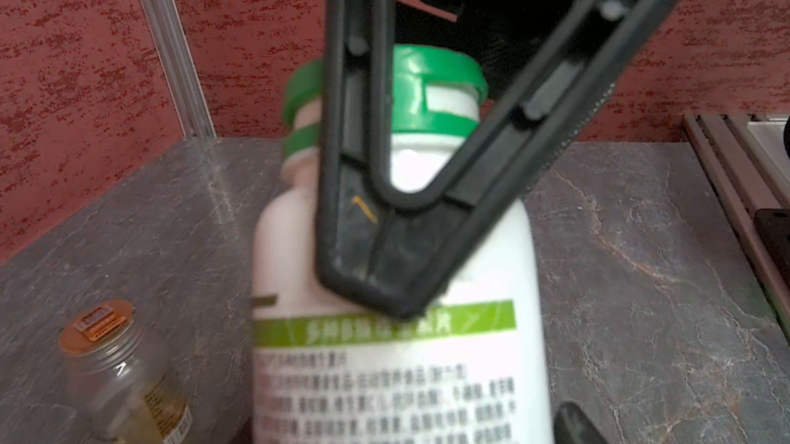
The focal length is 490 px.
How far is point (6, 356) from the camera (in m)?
0.39
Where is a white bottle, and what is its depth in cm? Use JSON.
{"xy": [402, 423], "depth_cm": 6.1}
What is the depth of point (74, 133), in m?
0.61
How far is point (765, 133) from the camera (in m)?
0.55
